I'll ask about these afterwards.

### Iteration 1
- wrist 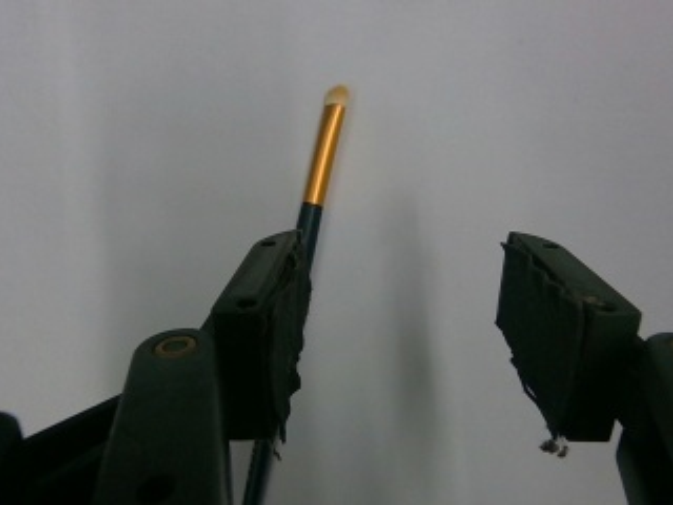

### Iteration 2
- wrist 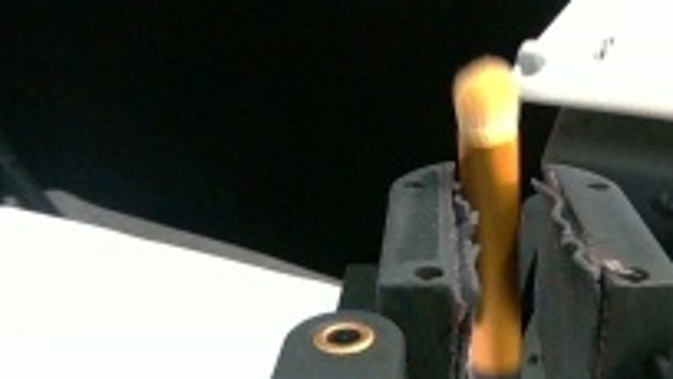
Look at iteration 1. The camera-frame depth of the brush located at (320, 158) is 16.1 cm.
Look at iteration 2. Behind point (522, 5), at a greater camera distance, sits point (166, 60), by 25.0 cm.
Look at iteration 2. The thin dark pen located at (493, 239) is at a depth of 9.7 cm.
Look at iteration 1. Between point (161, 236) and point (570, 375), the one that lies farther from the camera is point (161, 236).
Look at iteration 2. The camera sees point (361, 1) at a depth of 113.6 cm.
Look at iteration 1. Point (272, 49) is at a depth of 17.0 cm.
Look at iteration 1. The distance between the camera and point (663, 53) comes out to 15.3 cm.
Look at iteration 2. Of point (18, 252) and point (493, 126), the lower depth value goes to point (493, 126).
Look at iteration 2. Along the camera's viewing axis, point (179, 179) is 137.5 cm out.
